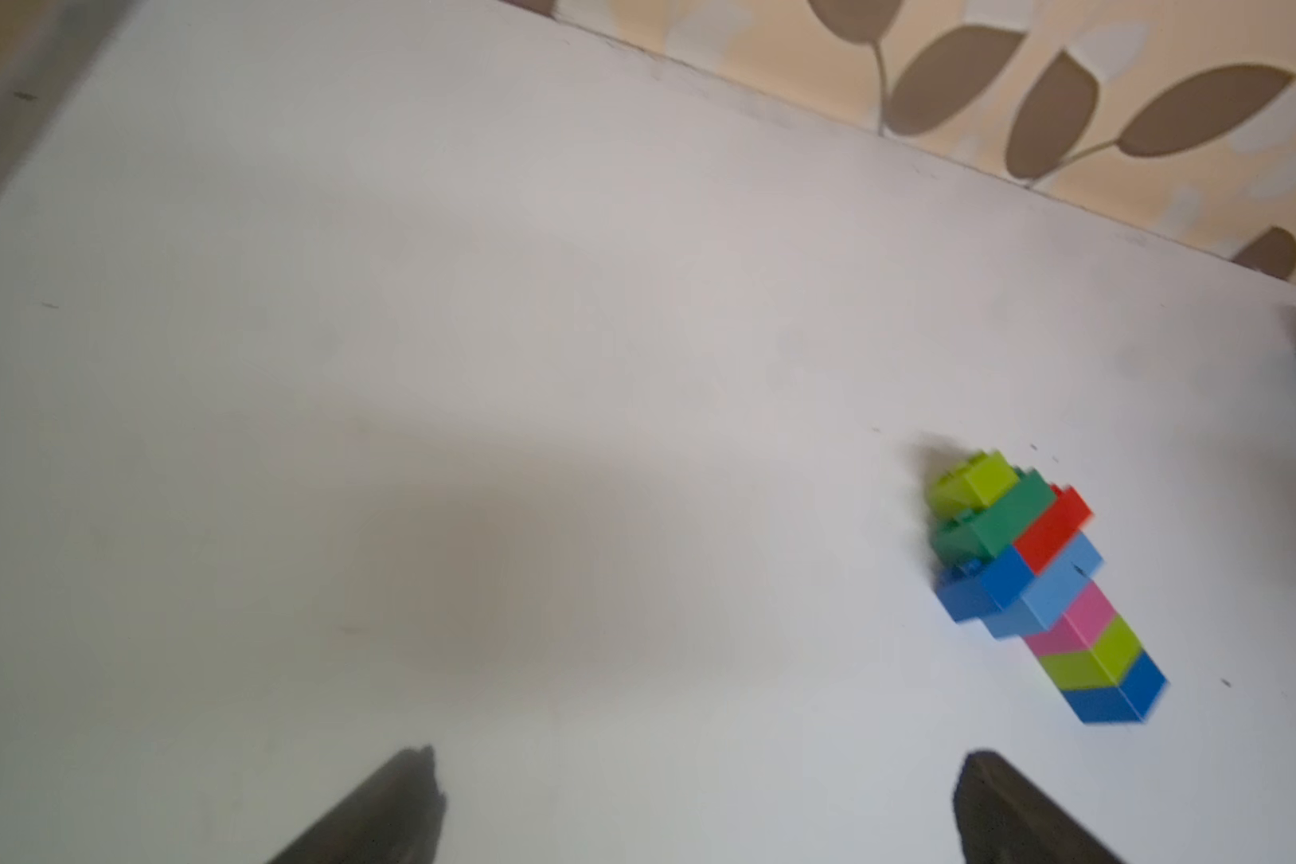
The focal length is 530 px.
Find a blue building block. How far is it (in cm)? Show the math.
Position in the image: (1059, 585)
Endpoints: (1001, 637), (1096, 551)
Size in pixels = √((1096 - 1001)² + (637 - 551)²) = 128 px
Actual size ≈ 6.8 cm
Depth = focal length · actual size / size in pixels = 530 · 6.8 / 128 = 28.2 cm
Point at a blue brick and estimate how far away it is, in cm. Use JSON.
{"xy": [980, 588], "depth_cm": 26.0}
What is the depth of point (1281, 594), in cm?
36.2
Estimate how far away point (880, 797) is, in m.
0.230
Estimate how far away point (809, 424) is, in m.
0.296
